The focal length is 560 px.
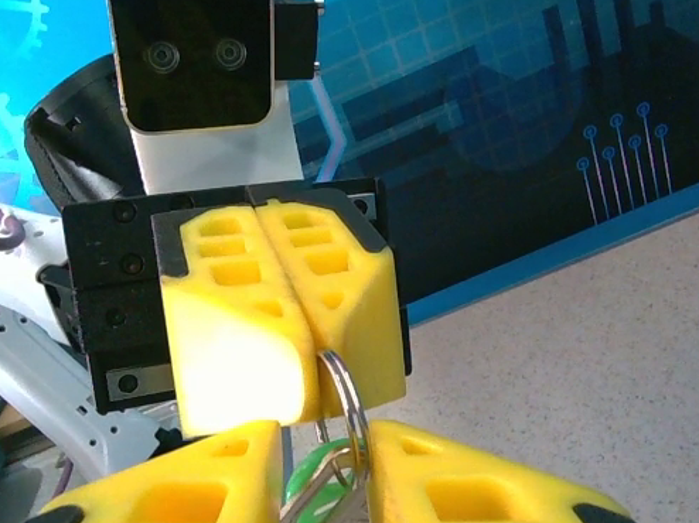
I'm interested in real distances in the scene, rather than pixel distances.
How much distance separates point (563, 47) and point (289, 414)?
71.5 centimetres

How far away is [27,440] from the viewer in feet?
2.689

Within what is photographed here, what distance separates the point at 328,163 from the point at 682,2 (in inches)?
18.74

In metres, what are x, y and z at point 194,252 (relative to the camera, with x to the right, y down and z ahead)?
(-0.034, -0.002, 0.118)

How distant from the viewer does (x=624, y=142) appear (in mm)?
755

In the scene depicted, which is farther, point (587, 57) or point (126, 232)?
point (587, 57)

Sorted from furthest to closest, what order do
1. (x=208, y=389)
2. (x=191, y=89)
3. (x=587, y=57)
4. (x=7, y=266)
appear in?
(x=587, y=57) > (x=7, y=266) > (x=191, y=89) > (x=208, y=389)

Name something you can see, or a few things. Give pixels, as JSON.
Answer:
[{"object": "keyring", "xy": [344, 393]}]

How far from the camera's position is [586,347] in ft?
1.970

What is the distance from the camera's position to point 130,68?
13.8 cm

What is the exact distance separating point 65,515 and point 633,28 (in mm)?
803

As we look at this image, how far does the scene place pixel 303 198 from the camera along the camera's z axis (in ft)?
0.484

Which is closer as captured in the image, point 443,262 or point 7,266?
point 7,266

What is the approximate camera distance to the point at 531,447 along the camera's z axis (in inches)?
20.47

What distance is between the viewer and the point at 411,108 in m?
0.690

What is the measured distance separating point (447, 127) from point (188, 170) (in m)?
0.587

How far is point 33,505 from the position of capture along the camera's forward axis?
2.300 ft

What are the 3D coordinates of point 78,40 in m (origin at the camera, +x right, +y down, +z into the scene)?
(-0.308, -0.252, 0.600)
